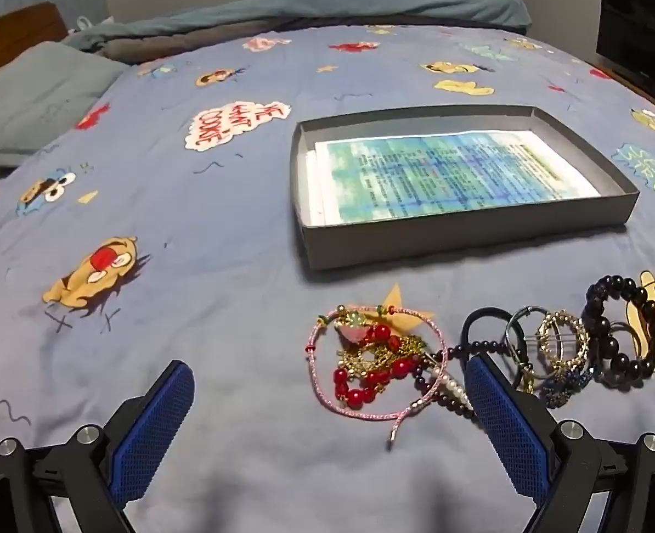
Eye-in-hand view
The estimated depth of the shallow grey box at (468,234) from the camera is 21.2 cm.
The folded blanket at (331,9) sits 94.2 cm from the camera.
Between the surface at (249,299) and the surface at (478,448), the one that comes first in depth is the surface at (478,448).
The surface at (88,36) lies at roughly 84.1 cm from the camera.
In camera coordinates, the surface at (567,123) has a depth of 36.9 cm.
In camera coordinates, the surface at (83,144) has a depth of 45.8 cm.
From the viewpoint of this photo, the surface at (607,136) is 34.2 cm away.
